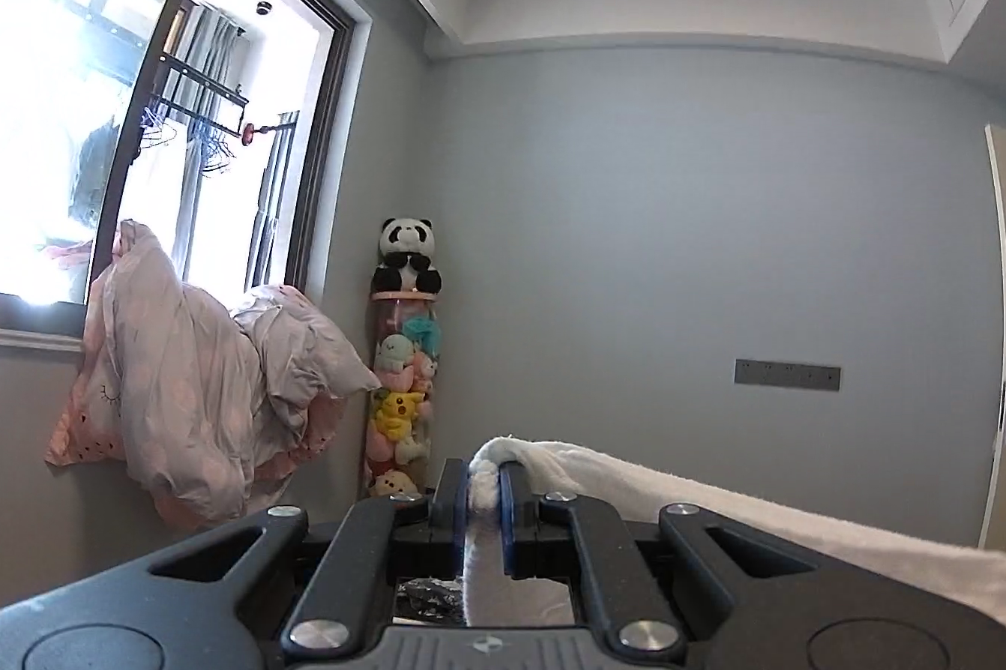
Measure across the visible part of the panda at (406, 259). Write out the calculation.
True size ≈ 30.1 cm
Edges: (406, 290), (408, 218)
Size in pixels = √((408 - 406)² + (290 - 218)²) = 72 px
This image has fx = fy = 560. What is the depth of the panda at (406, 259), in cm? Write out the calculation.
Depth = focal length × true size / size in pixels = 560 × 30.1 / 72 = 234.1 cm
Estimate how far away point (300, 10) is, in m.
1.841
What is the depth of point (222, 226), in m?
2.407
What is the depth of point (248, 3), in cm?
249.2
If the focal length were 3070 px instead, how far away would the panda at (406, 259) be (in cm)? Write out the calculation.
Depth = focal length × true size / size in pixels = 3070 × 30.1 / 72 = 1283.4 cm
